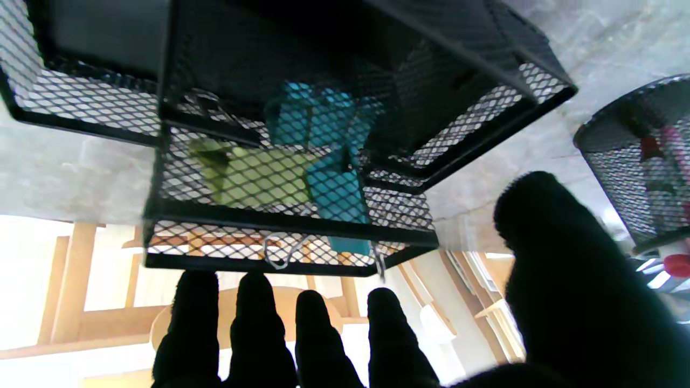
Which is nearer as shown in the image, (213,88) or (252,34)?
(252,34)

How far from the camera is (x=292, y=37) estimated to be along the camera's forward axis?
133 millimetres

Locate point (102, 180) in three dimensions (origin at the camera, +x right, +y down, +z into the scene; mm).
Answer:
(-175, -12, 217)

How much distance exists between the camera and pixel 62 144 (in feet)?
0.587

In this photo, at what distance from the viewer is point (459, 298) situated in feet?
1.429

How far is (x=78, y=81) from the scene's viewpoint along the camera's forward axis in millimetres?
128

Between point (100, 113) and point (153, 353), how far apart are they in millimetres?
198

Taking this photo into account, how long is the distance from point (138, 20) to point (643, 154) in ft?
1.051

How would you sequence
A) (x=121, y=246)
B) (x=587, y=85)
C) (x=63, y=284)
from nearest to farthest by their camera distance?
1. (x=587, y=85)
2. (x=63, y=284)
3. (x=121, y=246)

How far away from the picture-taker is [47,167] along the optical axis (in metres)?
0.197

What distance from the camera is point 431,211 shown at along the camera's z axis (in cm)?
34.1

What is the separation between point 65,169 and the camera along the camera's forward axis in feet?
0.659

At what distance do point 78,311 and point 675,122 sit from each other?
18.42 inches

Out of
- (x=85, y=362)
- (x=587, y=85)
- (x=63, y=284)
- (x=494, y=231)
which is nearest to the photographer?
(x=587, y=85)

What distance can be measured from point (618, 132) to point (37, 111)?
13.56 inches

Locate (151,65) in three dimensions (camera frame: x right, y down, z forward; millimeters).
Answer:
(-89, -62, 139)

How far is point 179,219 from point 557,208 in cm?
8.6

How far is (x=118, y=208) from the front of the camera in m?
0.255

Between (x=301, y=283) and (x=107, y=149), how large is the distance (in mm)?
219

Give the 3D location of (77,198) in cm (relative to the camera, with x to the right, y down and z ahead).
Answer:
(-20.9, 0.2, 23.4)

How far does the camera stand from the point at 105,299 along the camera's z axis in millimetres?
245

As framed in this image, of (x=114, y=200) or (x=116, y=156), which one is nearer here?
(x=116, y=156)

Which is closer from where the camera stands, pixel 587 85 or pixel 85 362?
pixel 587 85
